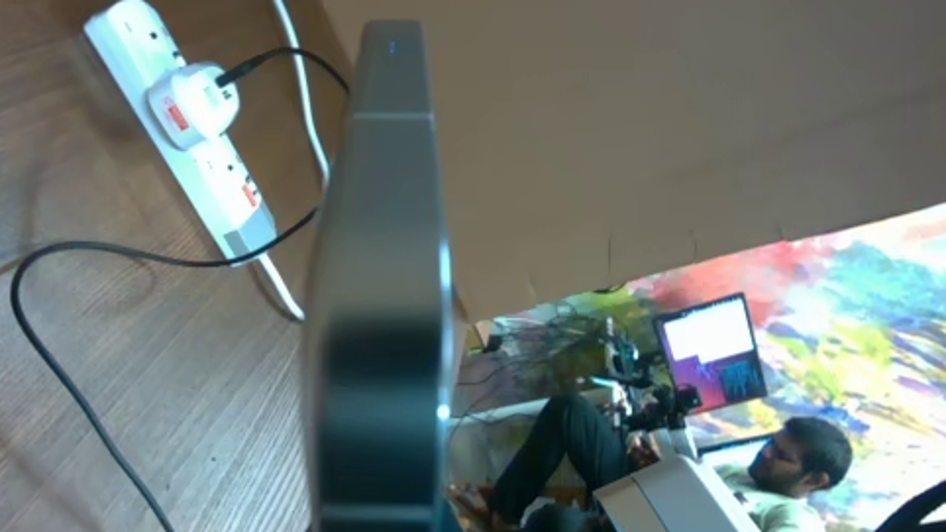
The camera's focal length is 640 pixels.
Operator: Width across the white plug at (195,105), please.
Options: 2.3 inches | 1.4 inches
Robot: 2.3 inches
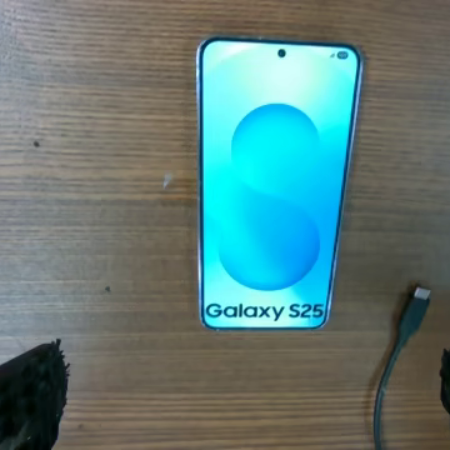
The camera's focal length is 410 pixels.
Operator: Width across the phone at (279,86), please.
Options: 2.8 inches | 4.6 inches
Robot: 2.8 inches
